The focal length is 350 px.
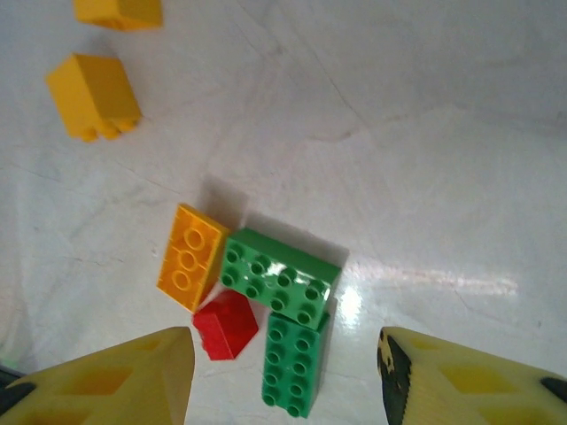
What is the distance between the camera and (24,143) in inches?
10.98

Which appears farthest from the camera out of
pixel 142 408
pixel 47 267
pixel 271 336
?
pixel 47 267

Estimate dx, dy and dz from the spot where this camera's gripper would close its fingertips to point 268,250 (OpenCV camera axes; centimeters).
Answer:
(-0.7, -1.5, 9.7)

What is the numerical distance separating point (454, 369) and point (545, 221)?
11.2 centimetres

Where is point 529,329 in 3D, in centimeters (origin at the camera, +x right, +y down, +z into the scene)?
(11.6, 5.4, 16.0)

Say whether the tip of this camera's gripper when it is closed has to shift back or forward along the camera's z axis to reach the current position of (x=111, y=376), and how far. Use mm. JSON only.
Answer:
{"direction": "back", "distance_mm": 22}

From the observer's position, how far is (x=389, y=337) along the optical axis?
0.083 meters

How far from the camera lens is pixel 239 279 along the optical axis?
198 mm

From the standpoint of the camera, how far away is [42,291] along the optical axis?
32.8 centimetres

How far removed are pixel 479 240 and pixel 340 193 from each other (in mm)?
68

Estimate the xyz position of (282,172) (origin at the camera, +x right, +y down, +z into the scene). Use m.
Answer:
(0.002, -0.023, 0.191)

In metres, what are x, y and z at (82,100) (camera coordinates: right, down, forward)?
(-0.111, -0.064, 0.195)

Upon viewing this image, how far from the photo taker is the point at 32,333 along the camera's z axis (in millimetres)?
358

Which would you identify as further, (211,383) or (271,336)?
(211,383)

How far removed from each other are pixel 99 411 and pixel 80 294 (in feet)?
0.950

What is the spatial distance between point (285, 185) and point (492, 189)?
9.8cm

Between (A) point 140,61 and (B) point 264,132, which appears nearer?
(B) point 264,132

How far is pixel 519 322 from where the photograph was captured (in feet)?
0.527

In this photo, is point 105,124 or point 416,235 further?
point 105,124

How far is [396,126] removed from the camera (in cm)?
16.0

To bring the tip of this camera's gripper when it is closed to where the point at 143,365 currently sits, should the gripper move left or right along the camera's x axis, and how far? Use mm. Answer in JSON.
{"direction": "left", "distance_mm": 29}

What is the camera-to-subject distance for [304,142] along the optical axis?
180 millimetres

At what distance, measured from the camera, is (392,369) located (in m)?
0.082

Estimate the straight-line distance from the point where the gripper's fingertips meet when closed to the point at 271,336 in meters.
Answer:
0.109

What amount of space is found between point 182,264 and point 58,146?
14.6 cm

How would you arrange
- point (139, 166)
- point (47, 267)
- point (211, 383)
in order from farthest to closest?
point (47, 267) > point (211, 383) > point (139, 166)

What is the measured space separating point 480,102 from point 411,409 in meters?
0.127
